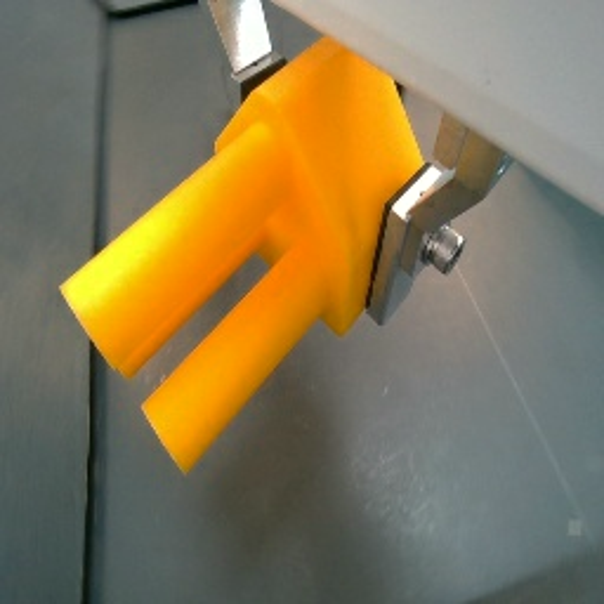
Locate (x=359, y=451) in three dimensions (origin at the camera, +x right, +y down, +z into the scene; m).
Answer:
(0.037, 0.063, 0.209)

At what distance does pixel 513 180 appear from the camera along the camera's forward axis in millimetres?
298

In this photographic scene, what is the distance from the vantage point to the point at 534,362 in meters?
0.229

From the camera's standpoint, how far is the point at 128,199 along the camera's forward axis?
30.1 centimetres

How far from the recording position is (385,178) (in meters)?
0.122

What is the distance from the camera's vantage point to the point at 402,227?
11.0 cm

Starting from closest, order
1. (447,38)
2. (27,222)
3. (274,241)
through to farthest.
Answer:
1. (447,38)
2. (274,241)
3. (27,222)

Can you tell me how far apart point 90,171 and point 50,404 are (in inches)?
6.32

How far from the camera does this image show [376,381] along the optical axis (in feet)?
0.745

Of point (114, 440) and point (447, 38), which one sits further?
point (114, 440)

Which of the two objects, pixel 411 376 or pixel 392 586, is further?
pixel 411 376

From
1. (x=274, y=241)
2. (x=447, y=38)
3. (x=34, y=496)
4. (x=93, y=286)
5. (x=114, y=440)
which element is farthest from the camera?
(x=114, y=440)

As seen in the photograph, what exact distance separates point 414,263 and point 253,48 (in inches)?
3.71

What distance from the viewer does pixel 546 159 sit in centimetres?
5.8

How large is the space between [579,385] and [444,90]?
0.736ft

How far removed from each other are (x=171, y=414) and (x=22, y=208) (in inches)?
8.37

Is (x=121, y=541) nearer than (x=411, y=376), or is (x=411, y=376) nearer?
(x=121, y=541)

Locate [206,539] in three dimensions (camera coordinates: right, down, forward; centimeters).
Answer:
(-4.6, 9.2, 19.2)

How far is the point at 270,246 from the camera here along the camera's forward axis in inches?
5.37

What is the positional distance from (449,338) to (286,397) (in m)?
0.109

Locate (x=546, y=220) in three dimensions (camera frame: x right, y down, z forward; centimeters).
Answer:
(19.1, -4.8, 27.9)

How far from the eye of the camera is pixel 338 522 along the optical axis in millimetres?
193

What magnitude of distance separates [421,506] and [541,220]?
0.195 metres
